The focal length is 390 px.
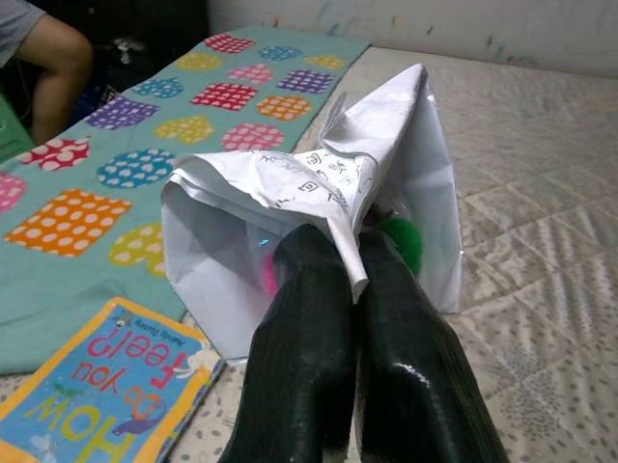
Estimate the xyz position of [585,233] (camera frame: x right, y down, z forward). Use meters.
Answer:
(0.434, 0.002, 0.608)

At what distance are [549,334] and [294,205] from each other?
19.29 inches

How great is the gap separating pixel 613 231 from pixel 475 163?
247 millimetres

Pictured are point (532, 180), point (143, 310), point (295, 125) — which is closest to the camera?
point (143, 310)

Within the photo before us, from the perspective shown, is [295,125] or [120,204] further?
[295,125]

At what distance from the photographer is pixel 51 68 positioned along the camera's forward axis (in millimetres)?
1083

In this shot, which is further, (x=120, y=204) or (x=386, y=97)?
(x=120, y=204)

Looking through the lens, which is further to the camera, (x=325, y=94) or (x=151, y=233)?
(x=325, y=94)

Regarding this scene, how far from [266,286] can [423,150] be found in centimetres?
6.6

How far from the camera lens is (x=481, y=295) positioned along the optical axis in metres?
0.509

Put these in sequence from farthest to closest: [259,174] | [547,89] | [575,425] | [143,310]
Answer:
[547,89]
[143,310]
[575,425]
[259,174]

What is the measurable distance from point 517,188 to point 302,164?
0.690 meters

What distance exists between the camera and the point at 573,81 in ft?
3.624

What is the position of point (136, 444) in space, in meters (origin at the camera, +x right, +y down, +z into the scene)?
(-0.154, 0.193, 0.361)

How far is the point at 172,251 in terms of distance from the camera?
11.8cm

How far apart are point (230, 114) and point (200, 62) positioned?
32.7 cm

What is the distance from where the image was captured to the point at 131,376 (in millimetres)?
408

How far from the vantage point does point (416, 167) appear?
12.8 cm

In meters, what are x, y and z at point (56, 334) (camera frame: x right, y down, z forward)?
(-0.280, 0.114, 0.445)

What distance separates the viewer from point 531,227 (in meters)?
0.615

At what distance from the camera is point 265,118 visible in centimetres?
87.6

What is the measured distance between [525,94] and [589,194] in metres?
0.453

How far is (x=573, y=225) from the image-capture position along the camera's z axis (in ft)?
2.044
